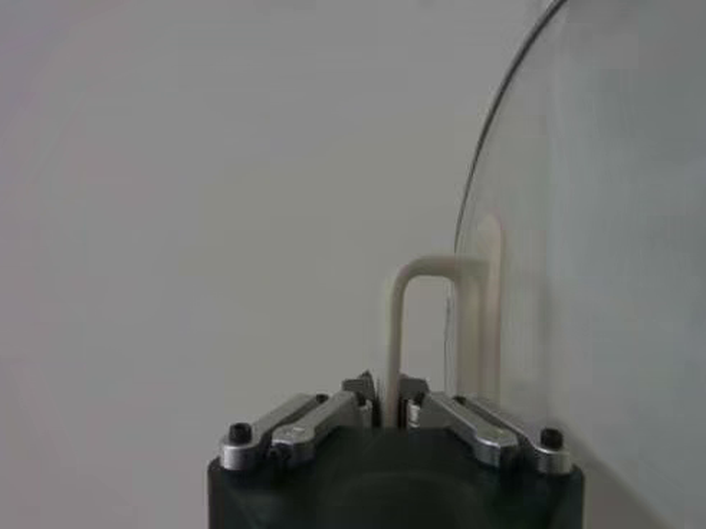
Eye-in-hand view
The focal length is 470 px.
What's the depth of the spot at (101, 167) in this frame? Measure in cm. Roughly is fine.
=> 60 cm
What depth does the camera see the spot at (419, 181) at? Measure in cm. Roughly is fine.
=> 58 cm
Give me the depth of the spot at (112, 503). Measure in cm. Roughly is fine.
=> 64 cm
